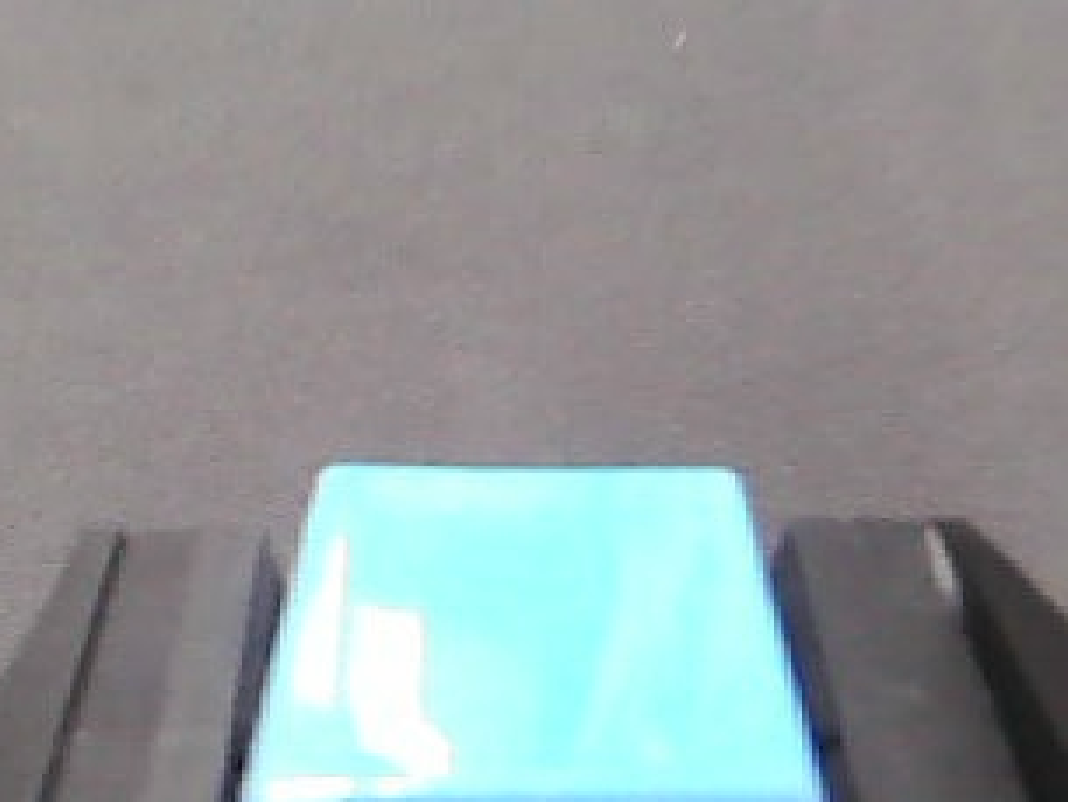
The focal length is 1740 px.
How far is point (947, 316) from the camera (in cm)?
40.6
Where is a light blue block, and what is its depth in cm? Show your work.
Pixel: (512, 646)
Opposite edges: (257, 733), (807, 737)
Apparent size = sqrt((807 - 257)**2 + (737 - 733)**2) = 550 px
Real size ~ 3.0 cm
Distance from the camera = focal length * real size / apparent size = 1740 * 3.0 / 550 = 9.5 cm
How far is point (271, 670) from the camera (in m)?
0.099
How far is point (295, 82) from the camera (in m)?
0.492
